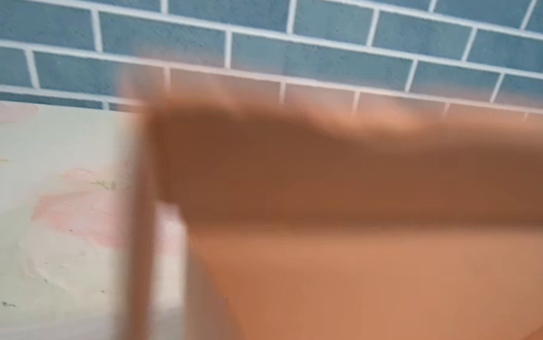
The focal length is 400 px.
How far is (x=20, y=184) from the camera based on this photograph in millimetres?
313

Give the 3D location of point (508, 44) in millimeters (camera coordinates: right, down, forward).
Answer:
(306, -148, 519)

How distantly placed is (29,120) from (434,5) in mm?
433

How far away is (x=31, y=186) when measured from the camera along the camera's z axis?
0.313m

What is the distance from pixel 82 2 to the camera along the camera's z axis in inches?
16.49

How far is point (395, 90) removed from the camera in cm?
51.9

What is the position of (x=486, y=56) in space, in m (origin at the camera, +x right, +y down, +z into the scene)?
(0.279, -0.134, 0.522)

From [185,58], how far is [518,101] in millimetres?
453

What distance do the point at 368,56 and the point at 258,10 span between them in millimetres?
137

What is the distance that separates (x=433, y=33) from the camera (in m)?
0.495

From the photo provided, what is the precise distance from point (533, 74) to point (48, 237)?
0.596 meters

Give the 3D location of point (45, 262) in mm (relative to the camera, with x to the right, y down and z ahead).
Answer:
(-134, 54, 251)

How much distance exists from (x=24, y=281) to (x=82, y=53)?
0.855ft

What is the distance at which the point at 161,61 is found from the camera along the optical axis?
452 millimetres

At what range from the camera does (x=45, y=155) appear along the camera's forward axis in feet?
1.152

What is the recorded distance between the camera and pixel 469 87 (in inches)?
21.16

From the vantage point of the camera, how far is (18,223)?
27.7cm
